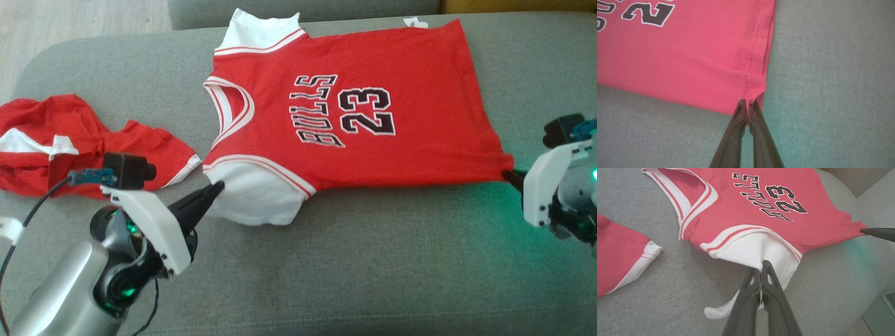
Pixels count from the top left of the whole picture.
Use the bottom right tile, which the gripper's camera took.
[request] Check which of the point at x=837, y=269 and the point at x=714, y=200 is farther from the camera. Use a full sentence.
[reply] In terms of distance to the camera, between the point at x=837, y=269 and the point at x=714, y=200 the larger belongs to the point at x=837, y=269.
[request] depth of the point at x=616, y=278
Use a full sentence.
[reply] In this image, the depth of the point at x=616, y=278 is roughly 6.1 in.
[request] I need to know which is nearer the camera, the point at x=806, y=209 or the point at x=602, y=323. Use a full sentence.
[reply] Between the point at x=806, y=209 and the point at x=602, y=323, the lens is nearest to the point at x=602, y=323.
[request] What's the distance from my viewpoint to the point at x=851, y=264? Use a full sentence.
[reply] The camera depth at the point at x=851, y=264 is 13.4 in.
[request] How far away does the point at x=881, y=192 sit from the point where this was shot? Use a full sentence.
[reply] Looking through the camera, the point at x=881, y=192 is about 30.3 in away.
